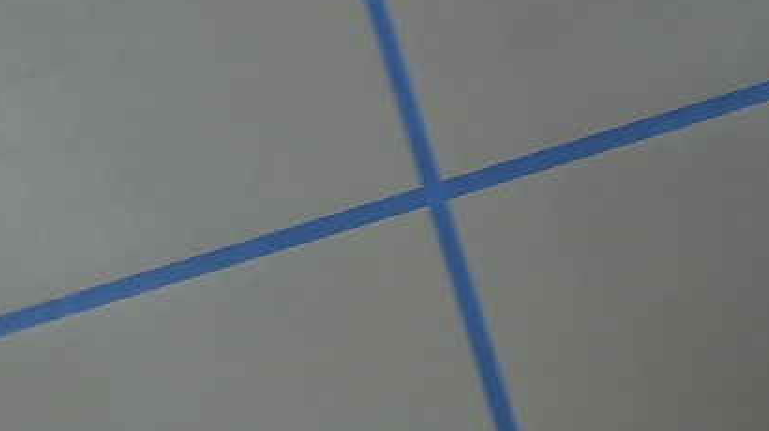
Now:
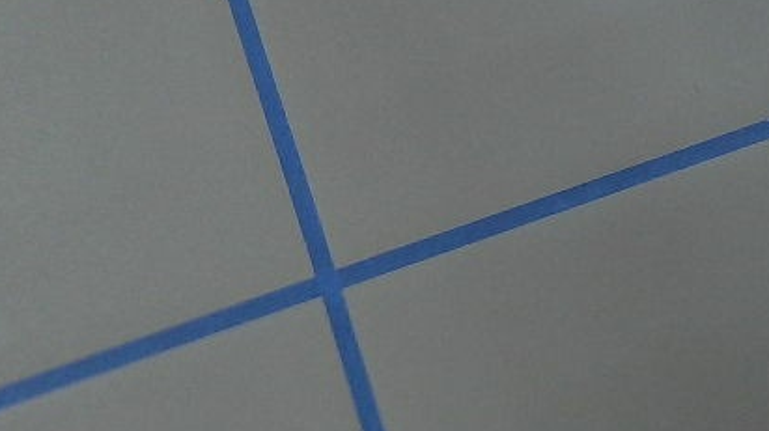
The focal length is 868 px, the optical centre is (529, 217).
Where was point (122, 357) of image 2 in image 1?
[239, 255]
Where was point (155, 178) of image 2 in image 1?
[274, 88]
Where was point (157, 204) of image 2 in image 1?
[275, 113]
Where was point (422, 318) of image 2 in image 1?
[524, 230]
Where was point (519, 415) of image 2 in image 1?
[616, 327]
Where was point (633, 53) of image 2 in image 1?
out of view
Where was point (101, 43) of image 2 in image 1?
out of view
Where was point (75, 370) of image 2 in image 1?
[196, 266]
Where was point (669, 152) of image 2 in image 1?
out of view
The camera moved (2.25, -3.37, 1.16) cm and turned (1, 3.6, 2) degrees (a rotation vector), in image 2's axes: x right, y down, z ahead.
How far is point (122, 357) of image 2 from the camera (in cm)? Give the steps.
In image 1: (239, 255)
Lens distortion: small
With the camera's turn undone = (239, 255) rotated by (-1, -3.6, -2) degrees = (178, 283)
Parallax in y = 283 - 357 = -74 px
Pixels from centre = 283 - 217 = 66 px
Depth = (focal length * move down - pixels from centre * move ahead) / parallax = (868 * (-3.37) - 66 * 1.16) / (-74) = (-2925.16 - 76.56) / (-74) = -3001.72 / (-74) = 40.6 cm
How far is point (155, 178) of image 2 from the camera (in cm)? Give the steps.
In image 1: (274, 88)
Lens distortion: small
With the camera's turn undone = (274, 88) rotated by (-1, -3.6, -2) degrees = (210, 111)
Parallax in y = 111 - 178 = -67 px
Pixels from centre = 111 - 217 = -106 px
Depth = (focal length * move down - pixels from centre * move ahead) / parallax = (868 * (-3.37) - (-106) * 1.16) / (-67) = (-2925.16 - (-122.96)) / (-67) = -2802.2 / (-67) = 41.8 cm
